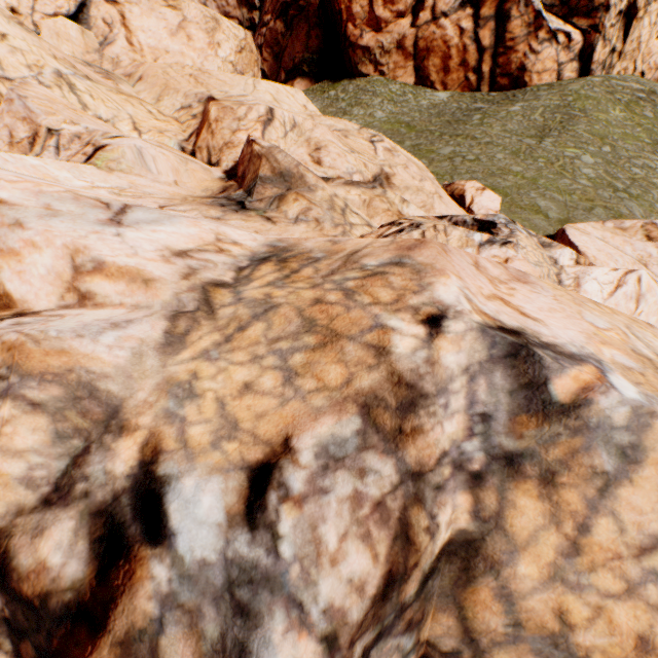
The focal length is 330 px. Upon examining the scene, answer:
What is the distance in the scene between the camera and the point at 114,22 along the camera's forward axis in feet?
80.4

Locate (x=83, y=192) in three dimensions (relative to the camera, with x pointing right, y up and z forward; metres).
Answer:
(-3.17, 1.76, 4.25)

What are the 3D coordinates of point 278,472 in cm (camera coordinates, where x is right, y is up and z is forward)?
(-36, -102, 234)

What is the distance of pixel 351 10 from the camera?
1305 inches

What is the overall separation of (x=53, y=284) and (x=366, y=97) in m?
35.9

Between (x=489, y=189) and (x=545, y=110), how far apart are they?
14.9 metres

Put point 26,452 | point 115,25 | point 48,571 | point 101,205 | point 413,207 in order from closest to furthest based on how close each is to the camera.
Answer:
point 48,571
point 26,452
point 101,205
point 413,207
point 115,25

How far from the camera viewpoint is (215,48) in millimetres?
26281

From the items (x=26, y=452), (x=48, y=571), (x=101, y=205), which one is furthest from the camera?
(x=101, y=205)

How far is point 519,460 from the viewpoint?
2842mm

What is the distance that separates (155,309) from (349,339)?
85.3 inches

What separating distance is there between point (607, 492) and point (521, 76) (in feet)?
134

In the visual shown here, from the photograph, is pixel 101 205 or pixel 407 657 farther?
pixel 101 205

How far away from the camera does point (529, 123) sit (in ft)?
82.6

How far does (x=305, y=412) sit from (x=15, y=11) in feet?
119

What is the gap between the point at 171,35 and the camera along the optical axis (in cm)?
2539

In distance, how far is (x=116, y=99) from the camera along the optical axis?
52.1ft

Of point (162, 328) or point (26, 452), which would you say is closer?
point (26, 452)

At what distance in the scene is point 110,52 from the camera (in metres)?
25.0

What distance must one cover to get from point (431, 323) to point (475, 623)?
2.60 meters

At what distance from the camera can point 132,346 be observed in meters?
3.12

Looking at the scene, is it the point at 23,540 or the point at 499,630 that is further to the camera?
the point at 499,630

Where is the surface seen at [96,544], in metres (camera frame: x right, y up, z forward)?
(-1.55, -1.43, 2.19)
